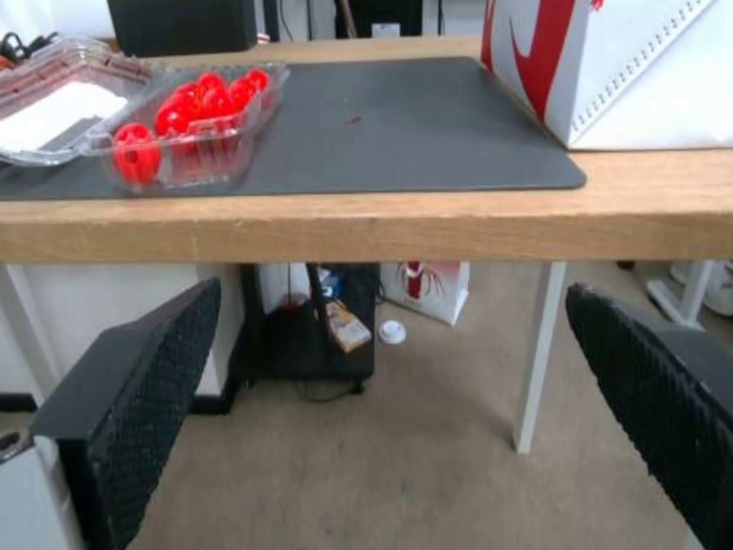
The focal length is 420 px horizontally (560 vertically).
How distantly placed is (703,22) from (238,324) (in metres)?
1.23

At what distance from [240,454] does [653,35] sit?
108.5 centimetres

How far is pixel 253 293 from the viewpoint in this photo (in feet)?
4.26

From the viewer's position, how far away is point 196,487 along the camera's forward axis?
1034mm

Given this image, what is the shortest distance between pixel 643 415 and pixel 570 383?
4.281 feet

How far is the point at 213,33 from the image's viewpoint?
2.361 ft

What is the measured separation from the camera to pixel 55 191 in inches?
10.75

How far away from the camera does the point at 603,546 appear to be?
918mm

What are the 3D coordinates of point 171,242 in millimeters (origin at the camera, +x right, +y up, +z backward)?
(-115, 14, -245)

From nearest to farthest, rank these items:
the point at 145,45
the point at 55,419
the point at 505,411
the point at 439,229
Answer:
the point at 55,419
the point at 439,229
the point at 145,45
the point at 505,411

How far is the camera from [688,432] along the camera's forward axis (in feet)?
0.26

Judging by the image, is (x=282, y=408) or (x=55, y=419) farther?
(x=282, y=408)

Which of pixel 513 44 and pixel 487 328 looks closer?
pixel 513 44

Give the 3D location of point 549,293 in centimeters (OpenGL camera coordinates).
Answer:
(39.5, -3.0, -91.1)

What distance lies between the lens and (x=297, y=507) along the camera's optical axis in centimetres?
99.9

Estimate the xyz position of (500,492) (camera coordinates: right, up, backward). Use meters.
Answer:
(0.323, -0.392, -1.012)

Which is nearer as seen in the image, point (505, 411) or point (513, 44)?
point (513, 44)

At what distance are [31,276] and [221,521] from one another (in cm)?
68.6

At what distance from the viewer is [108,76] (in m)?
0.39

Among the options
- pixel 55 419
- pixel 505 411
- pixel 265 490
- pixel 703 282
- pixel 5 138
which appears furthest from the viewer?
pixel 703 282

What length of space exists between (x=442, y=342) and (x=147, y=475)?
1.35m

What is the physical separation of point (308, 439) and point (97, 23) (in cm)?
85.2

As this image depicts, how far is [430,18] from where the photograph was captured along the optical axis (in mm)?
2547
